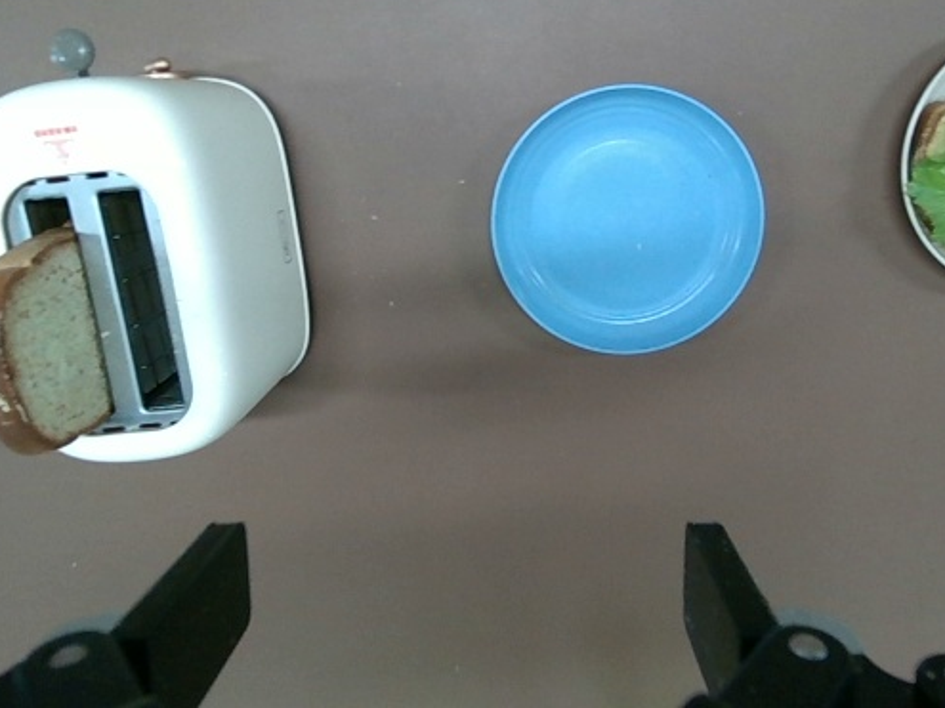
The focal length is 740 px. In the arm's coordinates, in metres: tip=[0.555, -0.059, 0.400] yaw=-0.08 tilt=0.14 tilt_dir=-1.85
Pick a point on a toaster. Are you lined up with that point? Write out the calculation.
Toaster: at (163, 165)
Where the gripper would land: (517, 222)
Error right in the picture ≈ -0.187 m
Error up in the picture ≈ 0.061 m
Picture right, in the arm's axes = (cos(yaw), sin(yaw)) = (cos(-0.08), sin(-0.08)) = (0.997, -0.080)
Picture up, in the arm's axes = (-sin(yaw), cos(yaw)) = (0.080, 0.997)
Move = error right × picture right + error up × picture up = -0.187 × (0.997, -0.080) + 0.061 × (0.080, 0.997) = (-0.182, 0.076) m
New position = tip + move = (0.555, -0.059) + (-0.182, 0.076) = (0.373, 0.017) m
Length of the move = √((-0.182)² + 0.076²) = 0.197 m
Lined up (within 0.02 m)? 0.197 ≥ 0.02, so no
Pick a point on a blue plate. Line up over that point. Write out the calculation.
Blue plate: at (630, 197)
Where the gripper would land: (517, 222)
Error right in the picture ≈ 0.085 m
Error up in the picture ≈ 0.016 m
Picture right, in the arm's axes = (cos(yaw), sin(yaw)) = (cos(-0.08), sin(-0.08)) = (0.997, -0.080)
Picture up, in the arm's axes = (-sin(yaw), cos(yaw)) = (0.080, 0.997)
Move = error right × picture right + error up × picture up = 0.085 × (0.997, -0.080) + 0.016 × (0.080, 0.997) = (0.086, 0.009) m
New position = tip + move = (0.555, -0.059) + (0.086, 0.009) = (0.641, -0.050) m
Length of the move = √(0.086² + 0.009²) = 0.086 m
Lined up before the move (within 0.02 m)? 0.086 ≥ 0.02, so no
